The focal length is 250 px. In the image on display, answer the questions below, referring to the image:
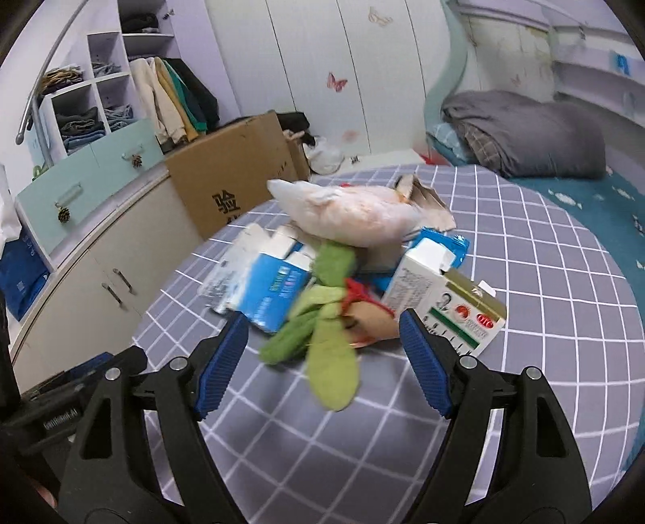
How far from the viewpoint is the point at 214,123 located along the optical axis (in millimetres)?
1125

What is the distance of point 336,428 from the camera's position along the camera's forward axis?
0.12m

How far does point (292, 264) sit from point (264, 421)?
4.99 inches

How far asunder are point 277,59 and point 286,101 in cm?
28.7

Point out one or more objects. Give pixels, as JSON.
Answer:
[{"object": "bed", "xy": [544, 323]}]

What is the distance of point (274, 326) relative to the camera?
175 mm

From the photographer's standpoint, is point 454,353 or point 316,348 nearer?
point 454,353

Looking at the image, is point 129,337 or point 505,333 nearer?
point 505,333

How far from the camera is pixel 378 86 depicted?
47.50 inches

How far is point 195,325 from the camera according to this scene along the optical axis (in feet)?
0.73

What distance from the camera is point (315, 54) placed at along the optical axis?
1.11m

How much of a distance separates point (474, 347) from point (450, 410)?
0.270ft

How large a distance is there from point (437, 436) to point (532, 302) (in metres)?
0.13

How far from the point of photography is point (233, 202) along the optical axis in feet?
3.13

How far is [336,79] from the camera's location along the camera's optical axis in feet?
3.96

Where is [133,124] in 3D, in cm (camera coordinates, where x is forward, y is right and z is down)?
(74.4, -82.8, -53.8)

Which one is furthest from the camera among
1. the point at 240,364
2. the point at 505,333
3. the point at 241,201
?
the point at 241,201

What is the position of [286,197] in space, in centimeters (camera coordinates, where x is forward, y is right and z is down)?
(20.5, -3.1, -4.3)
